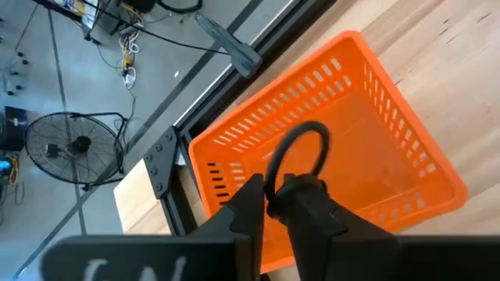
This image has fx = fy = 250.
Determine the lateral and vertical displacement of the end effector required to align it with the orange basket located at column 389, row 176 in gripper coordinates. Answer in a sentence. To line the gripper up with the orange basket located at column 389, row 176 in its own frame, it should move 87 mm to the right and 28 mm down.
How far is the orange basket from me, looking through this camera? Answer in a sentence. The z-distance from the camera to the orange basket is 178 mm.
